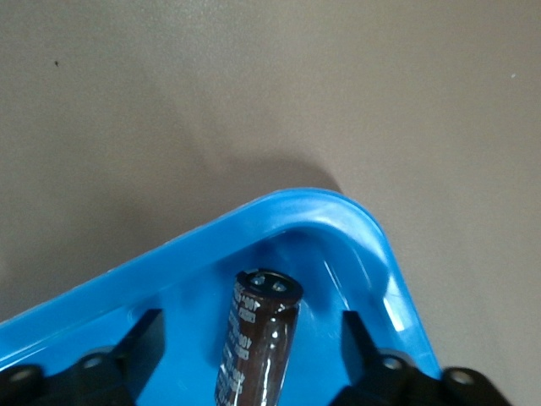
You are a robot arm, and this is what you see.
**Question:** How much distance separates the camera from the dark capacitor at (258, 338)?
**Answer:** 13.0 cm.

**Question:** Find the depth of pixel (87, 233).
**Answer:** 14.7 cm.

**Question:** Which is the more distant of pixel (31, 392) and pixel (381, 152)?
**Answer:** Pixel (381, 152).

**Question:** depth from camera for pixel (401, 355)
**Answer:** 13.2 cm.

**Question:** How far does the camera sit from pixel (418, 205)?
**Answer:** 15.4 cm.

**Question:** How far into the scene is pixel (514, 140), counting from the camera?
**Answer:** 15.0 cm.

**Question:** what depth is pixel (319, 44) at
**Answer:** 13.6 cm.

